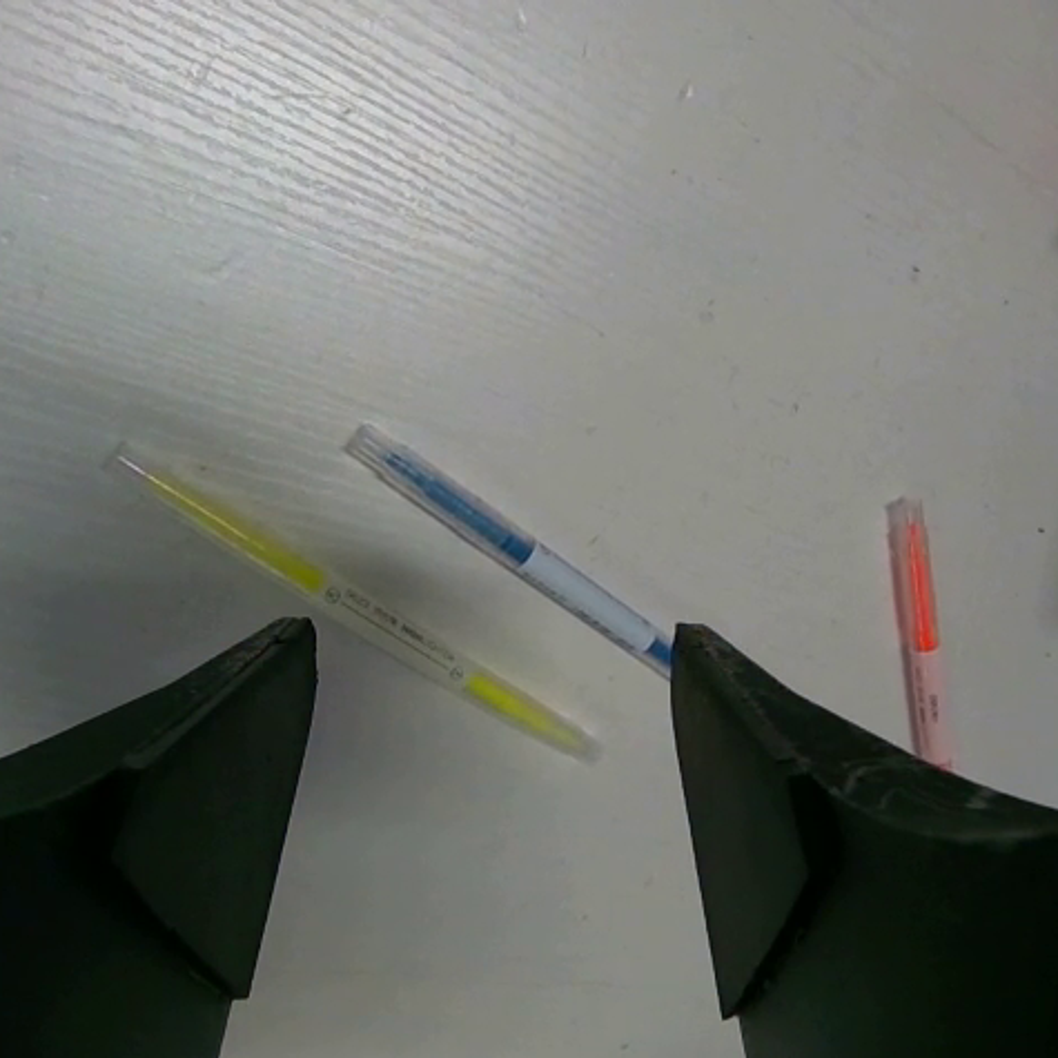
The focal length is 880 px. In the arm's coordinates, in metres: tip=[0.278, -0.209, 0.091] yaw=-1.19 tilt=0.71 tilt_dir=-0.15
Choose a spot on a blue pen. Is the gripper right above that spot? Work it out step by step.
Blue pen: at (471, 517)
Spot straight below the gripper: (374, 529)
Offset right in the picture ≈ 0.025 m
Offset up in the picture ≈ 0.001 m
Picture right, in the arm's axes = (cos(yaw), sin(yaw)) = (cos(-1.19), sin(-1.19)) = (0.372, -0.928)
Picture up, in the arm's axes = (-sin(yaw), cos(yaw)) = (0.928, 0.372)
Move = offset right × picture right + offset up × picture up = 0.025 × (0.372, -0.928) + 0.001 × (0.928, 0.372) = (0.010, -0.023) m
Target = tip + move = (0.278, -0.209) + (0.010, -0.023) = (0.288, -0.232) m
Length of the move = √(0.010² + (-0.023)²) = 0.025 m
Lined up (within 0.02 m)? 0.025 ≥ 0.02, so no
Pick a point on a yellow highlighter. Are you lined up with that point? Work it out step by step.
Yellow highlighter: at (330, 595)
Spot straight below the gripper: (374, 529)
Offset right in the picture ≈ -0.012 m
Offset up in the picture ≈ -0.016 m
Picture right, in the arm's axes = (cos(yaw), sin(yaw)) = (cos(-1.19), sin(-1.19)) = (0.372, -0.928)
Picture up, in the arm's axes = (-sin(yaw), cos(yaw)) = (0.928, 0.372)
Move = offset right × picture right + offset up × picture up = -0.012 × (0.372, -0.928) + (-0.016) × (0.928, 0.372) = (-0.019, 0.005) m
Target = tip + move = (0.278, -0.209) + (-0.019, 0.005) = (0.259, -0.204) m
Length of the move = √((-0.019)² + 0.005²) = 0.01965 m
Lined up (within 0.02 m)? 0.01965 < 0.02, so yes
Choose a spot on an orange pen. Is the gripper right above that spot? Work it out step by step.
Orange pen: at (916, 600)
Spot straight below the gripper: (374, 529)
Offset right in the picture ≈ 0.177 m
Offset up in the picture ≈ -0.041 m
Picture right, in the arm's axes = (cos(yaw), sin(yaw)) = (cos(-1.19), sin(-1.19)) = (0.372, -0.928)
Picture up, in the arm's axes = (-sin(yaw), cos(yaw)) = (0.928, 0.372)
Move = offset right × picture right + offset up × picture up = 0.177 × (0.372, -0.928) + (-0.041) × (0.928, 0.372) = (0.028, -0.180) m
Target = tip + move = (0.278, -0.209) + (0.028, -0.180) = (0.306, -0.389) m
Length of the move = √(0.028² + (-0.180)²) = 0.182 m
Lined up (within 0.02 m)? 0.182 ≥ 0.02, so no
